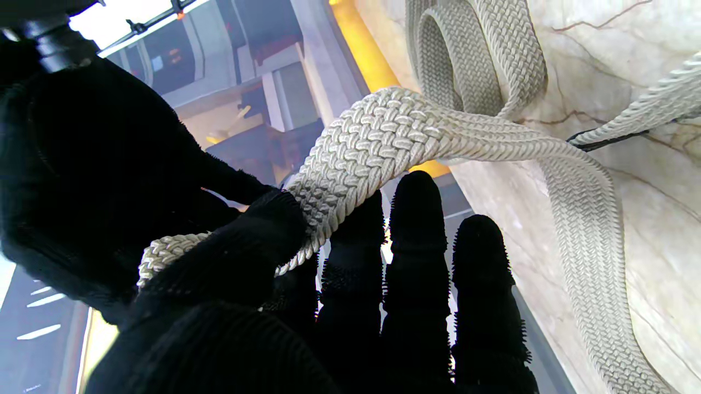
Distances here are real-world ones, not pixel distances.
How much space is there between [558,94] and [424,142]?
0.523 feet

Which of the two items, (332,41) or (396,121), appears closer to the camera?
(396,121)

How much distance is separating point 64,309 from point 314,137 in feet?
1.72

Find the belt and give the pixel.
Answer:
[581, 219]

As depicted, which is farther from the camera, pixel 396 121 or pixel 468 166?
pixel 468 166

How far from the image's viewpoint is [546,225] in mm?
268

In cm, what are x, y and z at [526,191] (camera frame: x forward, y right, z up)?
(28.0, 17.3, 1.5)

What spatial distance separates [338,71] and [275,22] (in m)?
0.26

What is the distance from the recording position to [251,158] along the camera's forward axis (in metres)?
0.58

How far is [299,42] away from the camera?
0.72 m

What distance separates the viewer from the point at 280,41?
73.4 centimetres

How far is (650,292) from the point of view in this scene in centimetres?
17.6

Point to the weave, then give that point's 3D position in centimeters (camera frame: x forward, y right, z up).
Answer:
(372, 137), at (9.2, 0.9, 2.1)

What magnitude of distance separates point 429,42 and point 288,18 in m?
0.61

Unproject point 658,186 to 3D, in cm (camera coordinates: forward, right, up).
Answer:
(14.6, 15.6, 1.0)

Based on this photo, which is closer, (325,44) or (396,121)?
(396,121)

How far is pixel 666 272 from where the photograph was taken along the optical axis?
16.0 cm

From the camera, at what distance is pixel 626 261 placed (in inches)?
7.22

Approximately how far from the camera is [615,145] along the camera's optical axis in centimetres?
16.1
